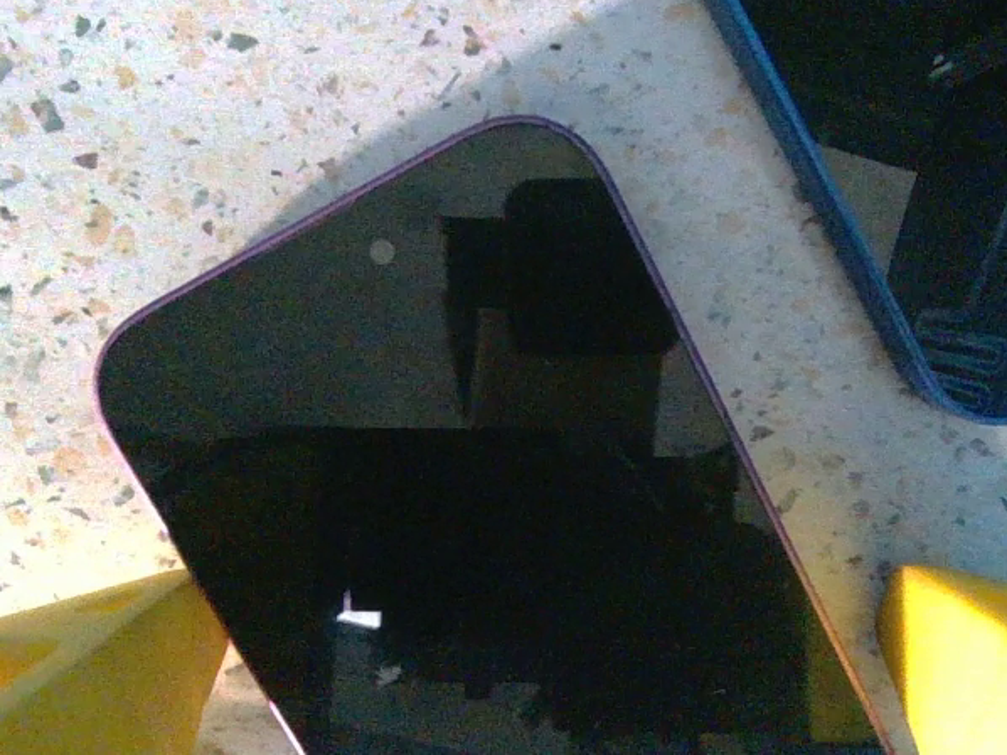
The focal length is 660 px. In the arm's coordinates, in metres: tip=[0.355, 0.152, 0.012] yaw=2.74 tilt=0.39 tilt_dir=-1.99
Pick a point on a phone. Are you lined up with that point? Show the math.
Phone: pixel (421, 452)
Going straight down, the gripper lands at: (551, 602)
Error right in the image ≈ -0.016 m
Error up in the image ≈ 0.023 m
Image right, in the arm's axes = (cos(yaw), sin(yaw)) = (cos(2.74), sin(2.74)) = (-0.920, 0.391)
Image up, in the arm's axes = (-sin(yaw), cos(yaw)) = (-0.391, -0.920)
Move = error right × image right + error up × image up = -0.016 × (-0.920, 0.391) + 0.023 × (-0.391, -0.920) = (0.006, -0.027) m
Target = tip + move = (0.355, 0.152) + (0.006, -0.027) = (0.361, 0.125) m
Distance to move = √(0.006² + (-0.027)²) = 0.028 m
Lined up (within 0.02 m)? 0.028 ≥ 0.02, so no
